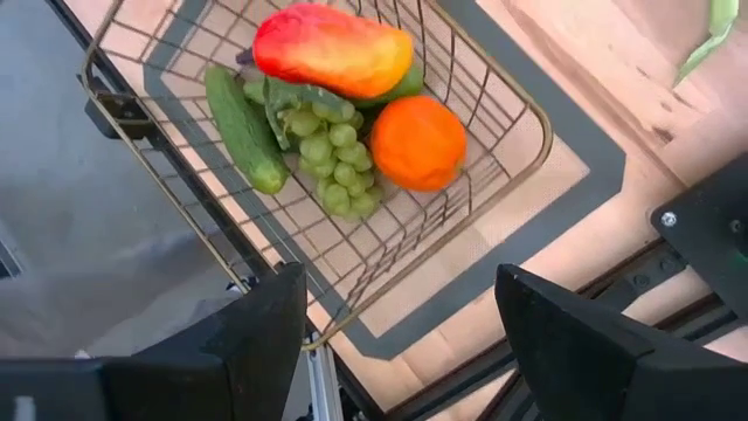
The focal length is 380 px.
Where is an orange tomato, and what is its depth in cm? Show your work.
Position in the image: (418, 140)
Endpoints: (379, 117), (458, 170)
Apparent size = sqrt((458 - 379)**2 + (170 - 117)**2) = 95 px
Real size ~ 7.1 cm
Distance from the camera = focal length * real size / apparent size = 380 * 7.1 / 95 = 28.4 cm
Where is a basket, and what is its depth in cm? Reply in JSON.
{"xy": [165, 36], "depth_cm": 41.0}
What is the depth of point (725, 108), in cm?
26.5
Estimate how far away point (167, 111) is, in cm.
42.2
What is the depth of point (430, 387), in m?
0.365
